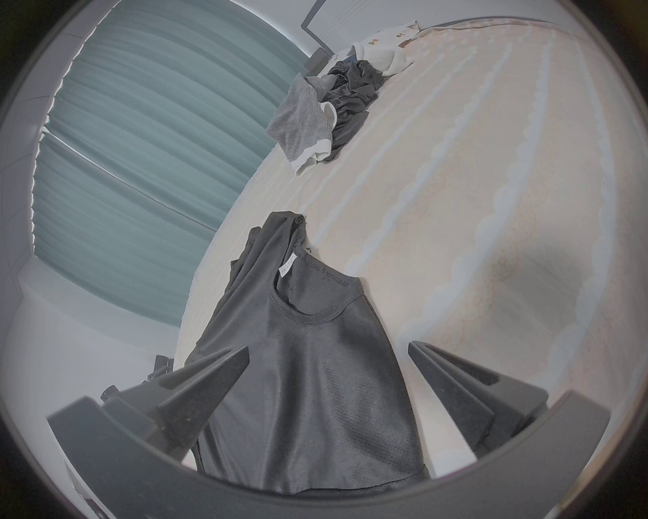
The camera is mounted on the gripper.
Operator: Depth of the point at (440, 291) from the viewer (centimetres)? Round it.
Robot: About 10 centimetres.
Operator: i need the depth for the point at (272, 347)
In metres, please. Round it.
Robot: 0.17 metres, roughly.
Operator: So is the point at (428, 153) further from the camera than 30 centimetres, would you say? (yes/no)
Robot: no
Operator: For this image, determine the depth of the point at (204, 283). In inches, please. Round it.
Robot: Close to 27 inches.
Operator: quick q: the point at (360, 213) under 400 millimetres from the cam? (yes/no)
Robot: yes
